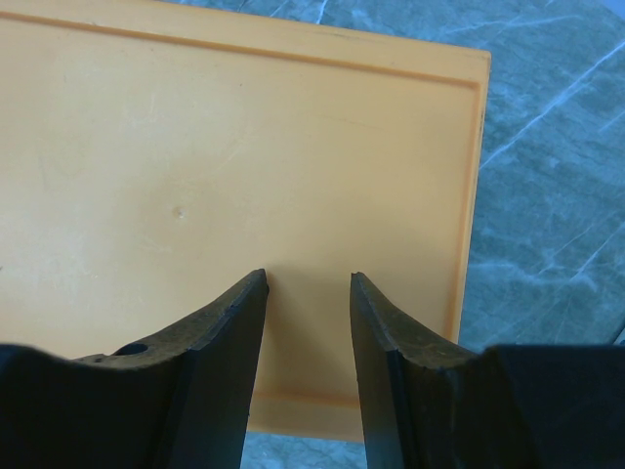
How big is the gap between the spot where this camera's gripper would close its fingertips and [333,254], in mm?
15

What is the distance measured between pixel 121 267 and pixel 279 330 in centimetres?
6.7

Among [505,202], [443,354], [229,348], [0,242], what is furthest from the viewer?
[505,202]

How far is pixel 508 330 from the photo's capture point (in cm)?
30.6

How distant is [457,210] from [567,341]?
23.4 centimetres

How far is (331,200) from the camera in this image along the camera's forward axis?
0.502 ft

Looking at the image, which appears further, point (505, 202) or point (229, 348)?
point (505, 202)

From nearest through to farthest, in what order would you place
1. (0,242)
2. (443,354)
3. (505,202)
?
(443,354), (0,242), (505,202)

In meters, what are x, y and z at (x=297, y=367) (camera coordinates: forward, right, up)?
(0.151, -0.009, -0.053)

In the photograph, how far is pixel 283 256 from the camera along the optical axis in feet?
0.50

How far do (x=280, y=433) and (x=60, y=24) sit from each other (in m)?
0.18

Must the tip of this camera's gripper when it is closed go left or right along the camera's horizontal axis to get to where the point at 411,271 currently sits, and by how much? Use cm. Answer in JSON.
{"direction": "right", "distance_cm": 4.2}

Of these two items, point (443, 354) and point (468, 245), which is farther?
point (468, 245)

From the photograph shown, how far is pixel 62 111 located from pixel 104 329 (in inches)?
3.38

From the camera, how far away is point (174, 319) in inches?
5.92

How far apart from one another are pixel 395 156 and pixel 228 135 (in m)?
0.07

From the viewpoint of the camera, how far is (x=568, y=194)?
0.31m

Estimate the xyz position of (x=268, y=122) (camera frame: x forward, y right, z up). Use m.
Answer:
(0.151, -0.021, 0.043)

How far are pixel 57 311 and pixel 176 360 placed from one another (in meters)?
0.11

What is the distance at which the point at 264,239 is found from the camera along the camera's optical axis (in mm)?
152

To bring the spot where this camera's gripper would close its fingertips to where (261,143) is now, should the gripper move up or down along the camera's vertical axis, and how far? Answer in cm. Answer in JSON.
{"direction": "up", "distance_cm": 5.4}

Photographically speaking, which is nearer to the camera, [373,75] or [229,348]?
[229,348]

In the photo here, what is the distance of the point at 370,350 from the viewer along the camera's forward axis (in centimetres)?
8.9

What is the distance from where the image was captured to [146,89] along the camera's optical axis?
0.15 m

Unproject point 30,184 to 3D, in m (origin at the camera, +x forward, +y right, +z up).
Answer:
(0.147, -0.112, 0.019)

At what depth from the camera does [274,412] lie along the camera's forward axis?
14.8 cm

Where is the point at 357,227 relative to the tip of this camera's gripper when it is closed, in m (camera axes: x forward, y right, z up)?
(0.004, 0.020, 0.021)
